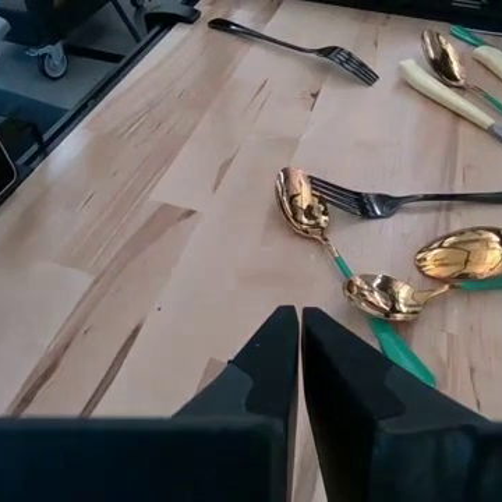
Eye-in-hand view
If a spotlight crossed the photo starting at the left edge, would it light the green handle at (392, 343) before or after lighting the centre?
after
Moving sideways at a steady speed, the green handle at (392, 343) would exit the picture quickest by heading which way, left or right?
right
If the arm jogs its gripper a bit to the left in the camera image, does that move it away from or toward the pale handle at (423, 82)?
away from
